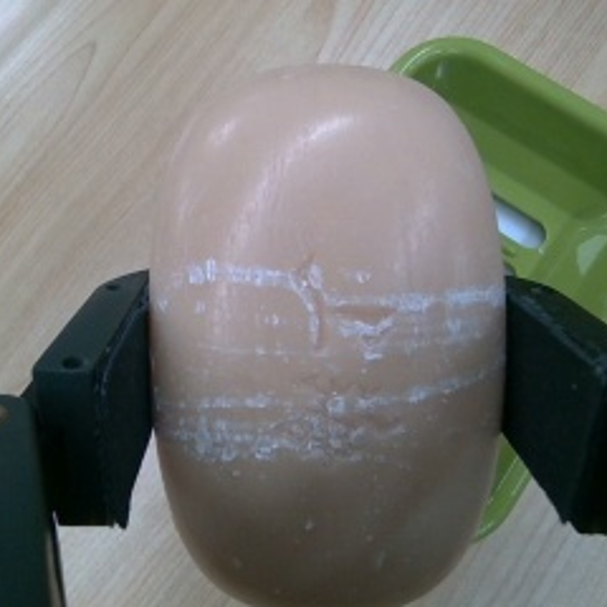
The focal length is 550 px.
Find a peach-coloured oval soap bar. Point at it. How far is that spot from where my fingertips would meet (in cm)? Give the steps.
Where the fingertips would meet: at (312, 340), depth ≈ 11.4 cm
Peach-coloured oval soap bar: at (327, 274), depth ≈ 7.4 cm
Ahead = object depth − fingertip depth = 7.4 − 11.4 = -4.0 cm
Right of the fingertips ≈ -0.1 cm
Down from the fingertips ≈ -1.1 cm
Distance = √(ahead² + right² + down²) = √((-4.0)² + (-0.1)² + (-1.1)²) = 4.1 cm
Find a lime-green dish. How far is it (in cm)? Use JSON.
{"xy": [590, 183], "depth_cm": 16.7}
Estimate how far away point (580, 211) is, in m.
0.172
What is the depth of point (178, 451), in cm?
8.2
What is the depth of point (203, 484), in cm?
8.0
